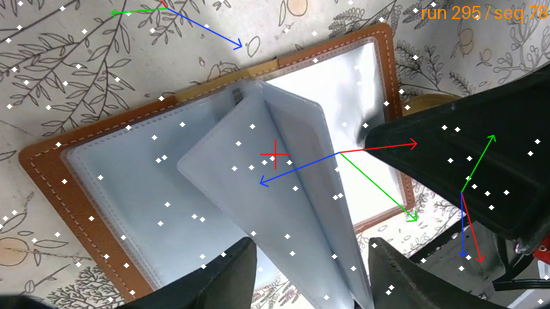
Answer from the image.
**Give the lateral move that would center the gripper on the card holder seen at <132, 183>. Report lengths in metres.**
0.075 metres left

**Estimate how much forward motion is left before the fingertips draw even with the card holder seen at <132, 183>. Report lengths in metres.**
~0.016 metres

